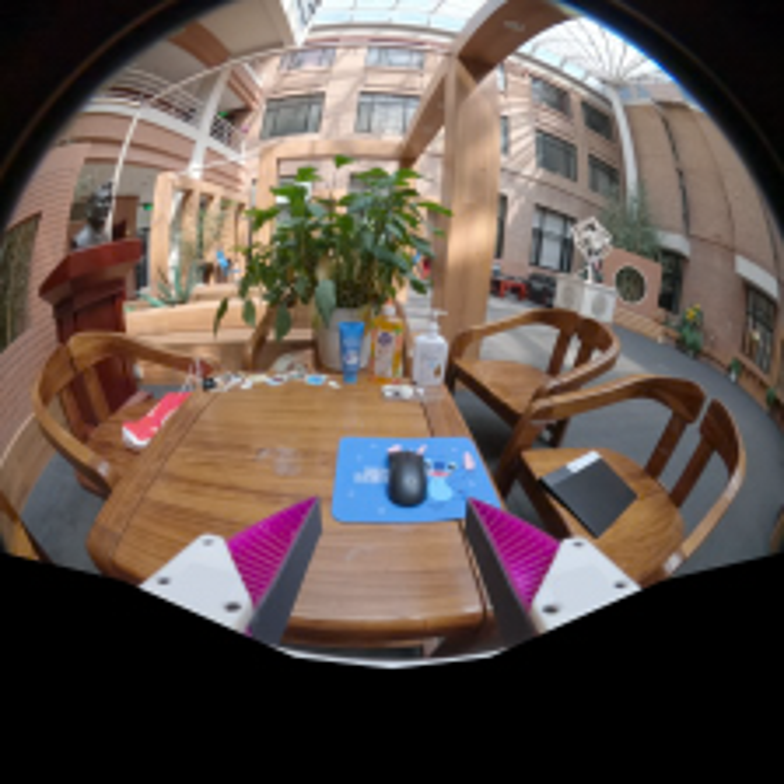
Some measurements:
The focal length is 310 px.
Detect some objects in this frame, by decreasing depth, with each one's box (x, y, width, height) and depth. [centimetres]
wooden armchair: [444, 308, 176, 119]; 121.0 cm
white pump bottle: [413, 312, 35, 73]; 77.1 cm
blue tube: [340, 322, 24, 63]; 75.8 cm
yellow bottle: [371, 304, 31, 78]; 74.5 cm
red and white bag: [122, 360, 78, 92]; 66.6 cm
black laptop: [539, 452, 98, 87]; 66.4 cm
blue mouse pad: [332, 438, 168, 87]; 50.9 cm
black computer mouse: [388, 452, 39, 56]; 43.3 cm
white power strip: [140, 536, 112, 94]; 6.9 cm
white power strip: [532, 539, 108, 91]; 6.9 cm

